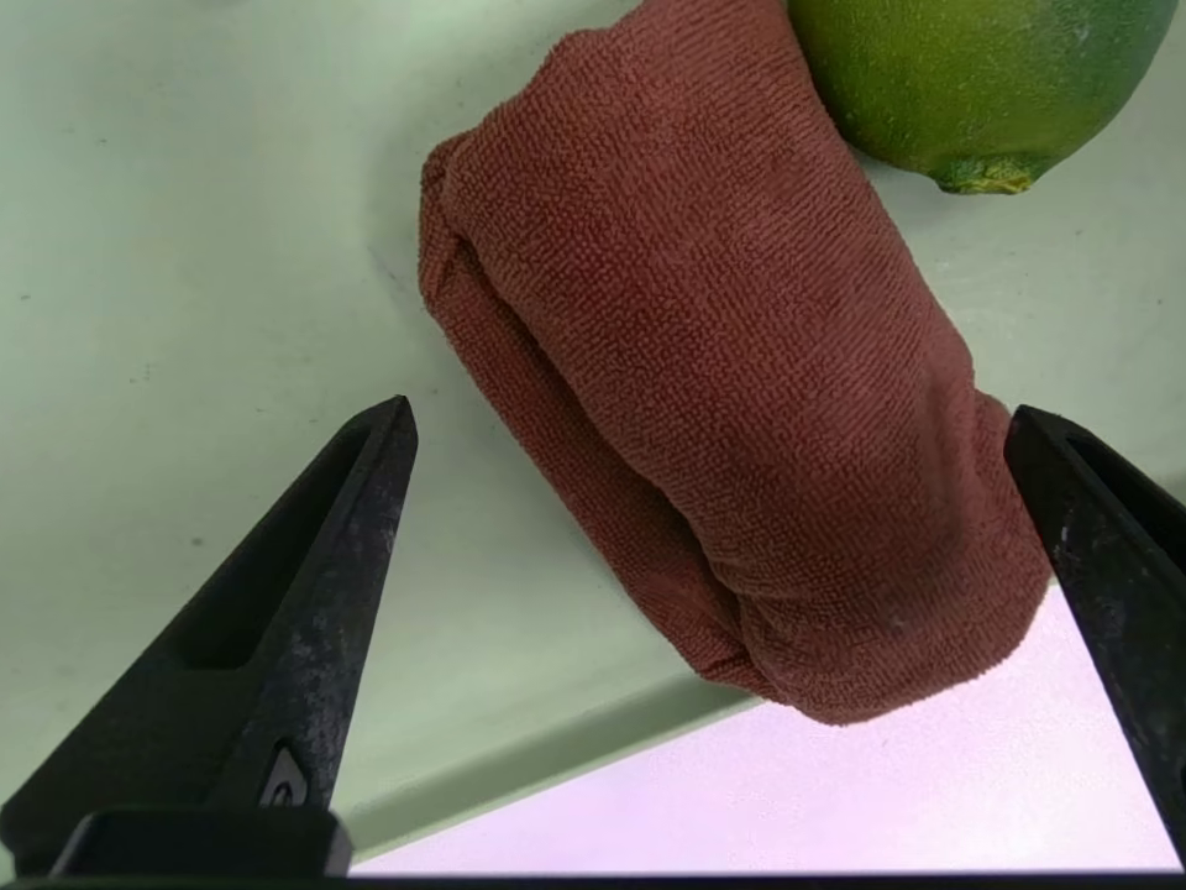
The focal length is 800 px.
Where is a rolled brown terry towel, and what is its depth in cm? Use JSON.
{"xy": [709, 420], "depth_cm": 12.5}
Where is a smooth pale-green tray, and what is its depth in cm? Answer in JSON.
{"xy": [104, 247], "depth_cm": 17.3}
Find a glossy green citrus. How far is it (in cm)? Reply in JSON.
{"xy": [969, 88], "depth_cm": 12.4}
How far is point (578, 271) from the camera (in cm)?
12.2
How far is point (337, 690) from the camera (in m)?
0.090
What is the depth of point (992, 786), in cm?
21.1
